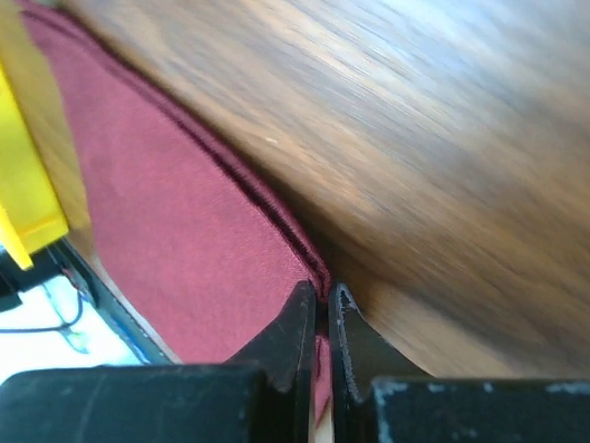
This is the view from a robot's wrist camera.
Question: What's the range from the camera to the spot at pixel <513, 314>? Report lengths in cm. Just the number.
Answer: 11.6

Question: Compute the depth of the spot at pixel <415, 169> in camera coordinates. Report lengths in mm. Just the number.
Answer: 119

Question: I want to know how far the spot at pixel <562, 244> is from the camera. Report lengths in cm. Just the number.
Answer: 9.7

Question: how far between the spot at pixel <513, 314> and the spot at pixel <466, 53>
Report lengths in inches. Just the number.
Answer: 2.8

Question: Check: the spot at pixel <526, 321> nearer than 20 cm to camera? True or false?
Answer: true

